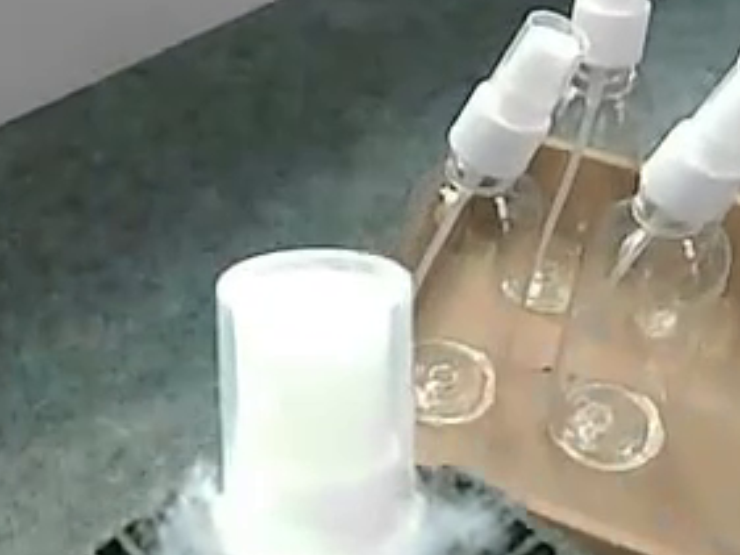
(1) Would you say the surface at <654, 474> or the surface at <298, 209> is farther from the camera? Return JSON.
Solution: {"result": "surface at <298, 209>"}
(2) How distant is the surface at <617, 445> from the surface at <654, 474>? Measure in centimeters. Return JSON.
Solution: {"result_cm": 1.6}
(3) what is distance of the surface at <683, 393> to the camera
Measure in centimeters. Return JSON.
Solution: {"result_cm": 43.6}
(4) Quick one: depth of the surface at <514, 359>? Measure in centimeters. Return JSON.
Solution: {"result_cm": 44.3}
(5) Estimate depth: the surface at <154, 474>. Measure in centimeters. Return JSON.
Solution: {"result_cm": 39.5}
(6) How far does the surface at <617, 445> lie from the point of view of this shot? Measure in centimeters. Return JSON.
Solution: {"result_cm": 41.8}
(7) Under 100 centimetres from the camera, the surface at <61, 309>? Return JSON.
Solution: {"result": true}
